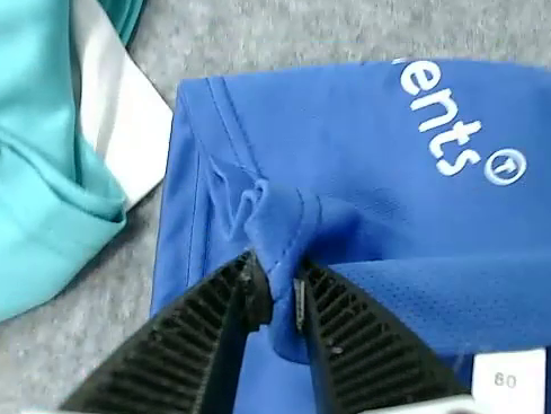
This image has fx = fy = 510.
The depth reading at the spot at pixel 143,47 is 8.4 inches.
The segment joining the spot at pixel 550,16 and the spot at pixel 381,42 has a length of 3.0 inches.
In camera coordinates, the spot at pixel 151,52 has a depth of 8.4 inches.
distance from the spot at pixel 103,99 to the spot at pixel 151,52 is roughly 1.2 inches
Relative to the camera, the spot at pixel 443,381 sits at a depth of 3.4 inches.
